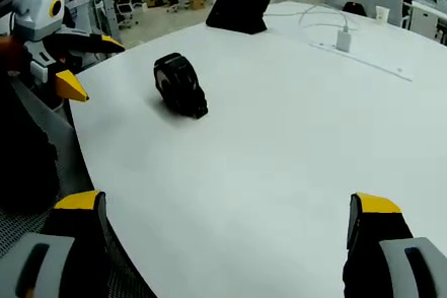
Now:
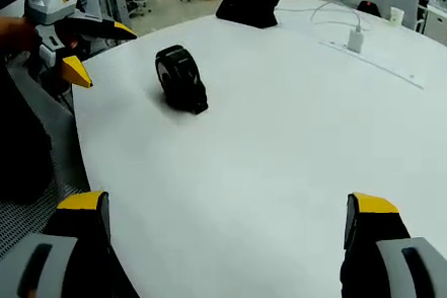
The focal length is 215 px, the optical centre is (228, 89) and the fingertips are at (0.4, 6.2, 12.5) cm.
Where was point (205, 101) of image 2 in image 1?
[205, 105]
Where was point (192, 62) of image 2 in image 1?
[190, 68]
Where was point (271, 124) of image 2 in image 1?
[269, 124]
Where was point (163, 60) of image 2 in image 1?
[162, 67]
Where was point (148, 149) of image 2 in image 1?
[152, 154]
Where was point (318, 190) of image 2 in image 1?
[317, 190]
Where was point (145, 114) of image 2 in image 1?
[145, 120]
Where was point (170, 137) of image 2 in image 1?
[171, 142]
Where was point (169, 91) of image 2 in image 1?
[169, 98]
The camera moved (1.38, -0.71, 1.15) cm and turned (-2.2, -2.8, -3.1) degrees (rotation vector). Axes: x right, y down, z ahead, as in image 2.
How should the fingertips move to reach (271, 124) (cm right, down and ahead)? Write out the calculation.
In image 1: (269, 124)
Lens distortion: small
With the camera's turn undone = (269, 124) rotated by (2.2, 2.8, 3.1) degrees = (278, 118)
Parallax in x = 278 - 271 = 7 px, too small to triangulate
Depth: about 29.2 cm
Right of the camera = (x - centre x) * depth / focal length = (271 - 228) * 29.2 / 215 = 5.8 cm
Down from the camera = (y - centre y) * depth / focal length = (124 - 89) * 29.2 / 215 = 4.8 cm
Offset = (right, down, depth) - fingertips = (5.8, 4.8, 29.2) - (0.4, 6.2, 12.5) = (5.4, -1.4, 16.7) cm
If I closed now, would that point be between the fingertips? no
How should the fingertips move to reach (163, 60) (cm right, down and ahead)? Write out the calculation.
In image 1: (162, 67)
Lens distortion: small
With the camera's turn undone = (162, 67) rotated by (2.2, 2.8, 3.1) degrees = (175, 56)
Parallax in x = 175 - 163 = 12 px
Pixels from centre = 175 - 228 = -53 px
Depth = (focal length * move right - pixels from centre * move ahead) / parallax = (215 * 1.38 - (-53) * 1.15) / 12 = (296.7 - (-60.95)) / 12 = 357.65 / 12 = 29.8 cm
Right of the camera: about -9.4 cm
Down from the camera: about -4.2 cm
Offset = (right, down, depth) - fingertips = (-9.4, -4.2, 29.8) - (0.4, 6.2, 12.5) = (-9.8, -10.4, 17.3) cm
If I closed now, would that point be between the fingertips? no
